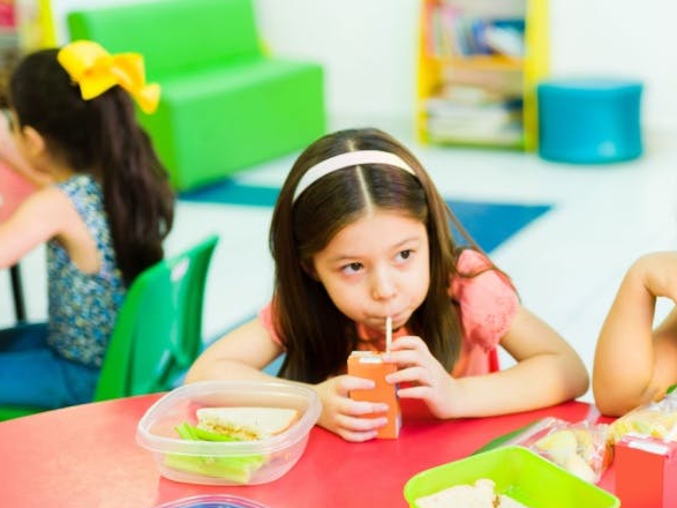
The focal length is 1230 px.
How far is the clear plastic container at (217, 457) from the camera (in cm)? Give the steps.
Opposite edges: (135, 432), (311, 432)
True size ≈ 19.3 cm
Apparent size = 311 - 135 = 176 px
Distance = focal length * true size / apparent size = 1230 * 19.3 / 176 = 134.9 cm
